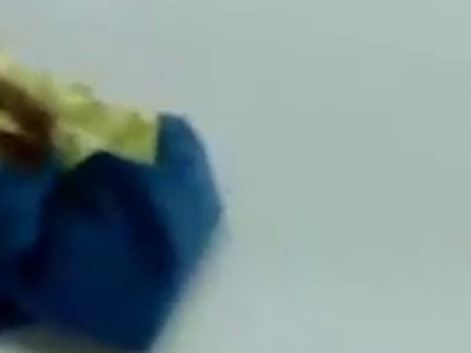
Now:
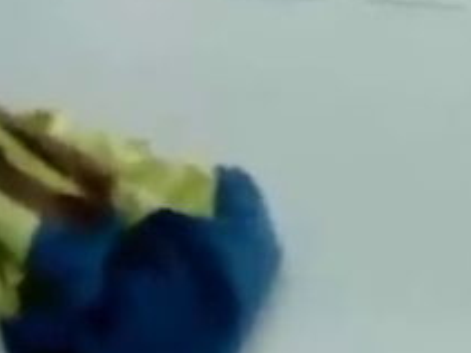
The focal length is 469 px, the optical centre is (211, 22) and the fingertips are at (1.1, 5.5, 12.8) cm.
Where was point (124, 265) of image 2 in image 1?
[60, 208]
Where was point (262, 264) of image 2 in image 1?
[201, 214]
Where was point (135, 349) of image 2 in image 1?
[69, 297]
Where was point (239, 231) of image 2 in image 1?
[179, 179]
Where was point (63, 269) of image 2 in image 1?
out of view
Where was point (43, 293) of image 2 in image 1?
out of view
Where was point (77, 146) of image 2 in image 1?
[18, 84]
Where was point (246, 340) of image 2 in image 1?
[183, 292]
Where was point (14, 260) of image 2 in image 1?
out of view
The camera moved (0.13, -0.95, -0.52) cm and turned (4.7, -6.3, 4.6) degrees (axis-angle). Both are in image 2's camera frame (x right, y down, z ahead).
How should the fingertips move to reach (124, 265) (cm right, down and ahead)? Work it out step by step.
Match in image 1: (60, 208)
Lens distortion: too large to triangulate
Depth by eye ~ 19.0 cm
Right of the camera ~ -3.9 cm
Down from the camera ~ 11.0 cm
Offset = (right, down, depth) - fingertips = (-3.9, 11.0, 19.0) - (1.1, 5.5, 12.8) = (-5.0, 5.5, 6.2) cm
Would the fingertips close on that exact spot? no
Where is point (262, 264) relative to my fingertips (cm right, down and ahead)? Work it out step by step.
Match in image 1: (201, 214)
Lens distortion: too large to triangulate
Depth by eye ~ 19.9 cm
Right of the camera ~ 2.4 cm
Down from the camera ~ 11.4 cm
Offset = (right, down, depth) - fingertips = (2.4, 11.4, 19.9) - (1.1, 5.5, 12.8) = (1.3, 5.9, 7.1) cm
Would the fingertips close on that exact spot? no
